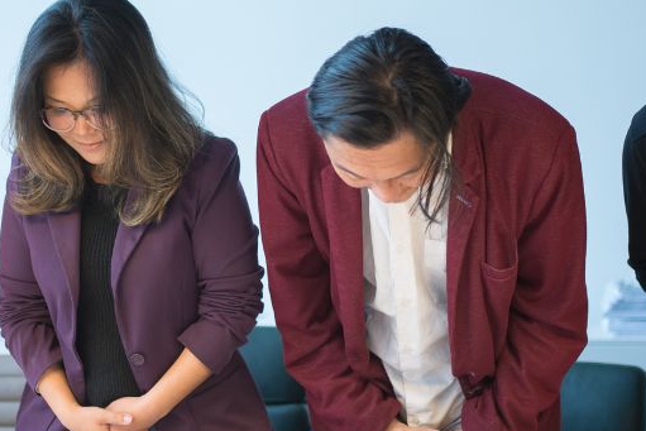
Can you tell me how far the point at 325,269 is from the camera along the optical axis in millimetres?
2114

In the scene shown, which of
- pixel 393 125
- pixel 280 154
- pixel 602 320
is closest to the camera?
pixel 393 125

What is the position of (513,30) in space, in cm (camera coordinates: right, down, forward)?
(69, -67, 437)

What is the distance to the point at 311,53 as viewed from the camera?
460 centimetres

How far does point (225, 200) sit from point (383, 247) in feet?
0.99

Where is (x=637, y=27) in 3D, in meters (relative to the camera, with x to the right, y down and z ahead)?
(1.12, -0.67, 4.29)

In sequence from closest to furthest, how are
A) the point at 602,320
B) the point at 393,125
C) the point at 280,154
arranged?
the point at 393,125, the point at 280,154, the point at 602,320

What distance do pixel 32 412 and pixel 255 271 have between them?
50cm

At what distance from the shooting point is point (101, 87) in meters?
2.00

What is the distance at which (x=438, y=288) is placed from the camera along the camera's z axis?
2.03m

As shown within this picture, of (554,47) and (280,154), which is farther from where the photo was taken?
(554,47)

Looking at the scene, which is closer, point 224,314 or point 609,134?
point 224,314

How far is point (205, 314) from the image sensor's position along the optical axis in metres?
2.08

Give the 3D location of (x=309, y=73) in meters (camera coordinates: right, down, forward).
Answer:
(-0.05, -0.54, 4.60)

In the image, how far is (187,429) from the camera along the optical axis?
211 cm

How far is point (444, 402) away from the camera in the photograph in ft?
6.82

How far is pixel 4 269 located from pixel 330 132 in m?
0.78

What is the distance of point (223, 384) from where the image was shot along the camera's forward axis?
2.14 meters

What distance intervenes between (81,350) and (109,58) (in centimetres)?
53

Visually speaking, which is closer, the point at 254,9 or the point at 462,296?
the point at 462,296

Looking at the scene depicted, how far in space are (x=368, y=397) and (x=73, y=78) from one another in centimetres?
74

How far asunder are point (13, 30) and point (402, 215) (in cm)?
331

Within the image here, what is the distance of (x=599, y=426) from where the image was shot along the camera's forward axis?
2.95 m
